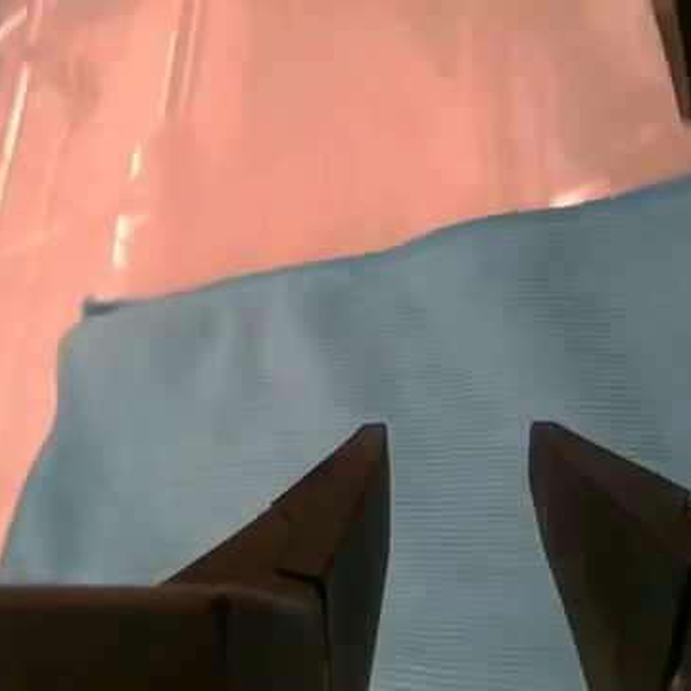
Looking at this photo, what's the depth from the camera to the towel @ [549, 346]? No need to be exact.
19 centimeters
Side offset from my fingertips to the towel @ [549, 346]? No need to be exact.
right by 3 centimeters
